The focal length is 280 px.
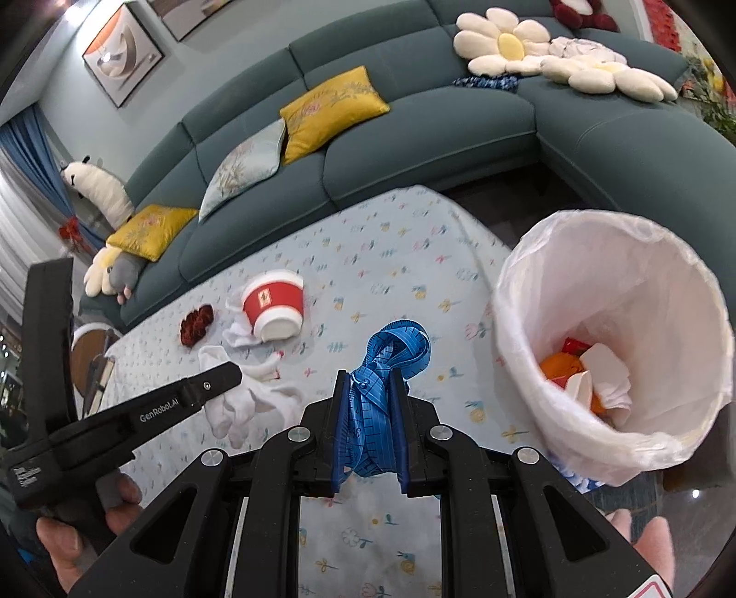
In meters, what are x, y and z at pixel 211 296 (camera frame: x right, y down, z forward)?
(-0.318, -0.027, 0.510)

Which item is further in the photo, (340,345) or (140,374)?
(140,374)

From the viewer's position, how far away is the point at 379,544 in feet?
0.547

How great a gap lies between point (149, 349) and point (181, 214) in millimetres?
1061

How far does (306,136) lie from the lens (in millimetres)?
880

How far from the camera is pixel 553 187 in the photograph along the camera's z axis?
2.883 ft

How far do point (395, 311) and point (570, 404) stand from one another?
0.634 ft

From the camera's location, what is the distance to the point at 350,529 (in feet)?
0.598

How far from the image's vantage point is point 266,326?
1.009ft

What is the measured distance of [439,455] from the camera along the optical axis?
70mm

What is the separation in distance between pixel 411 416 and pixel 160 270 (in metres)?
1.367

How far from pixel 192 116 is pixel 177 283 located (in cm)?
96.4

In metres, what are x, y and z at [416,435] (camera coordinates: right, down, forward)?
(0.013, 0.037, 0.076)

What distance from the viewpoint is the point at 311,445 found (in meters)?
0.073

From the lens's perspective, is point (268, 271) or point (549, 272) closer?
point (549, 272)

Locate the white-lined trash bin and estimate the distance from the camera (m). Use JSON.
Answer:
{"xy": [575, 285], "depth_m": 0.290}

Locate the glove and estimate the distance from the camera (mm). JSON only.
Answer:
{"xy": [248, 405], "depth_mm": 162}

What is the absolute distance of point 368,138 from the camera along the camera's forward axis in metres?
0.759

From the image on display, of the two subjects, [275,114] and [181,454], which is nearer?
[181,454]

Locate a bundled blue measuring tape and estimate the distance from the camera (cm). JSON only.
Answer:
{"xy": [391, 349], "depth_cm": 12.7}
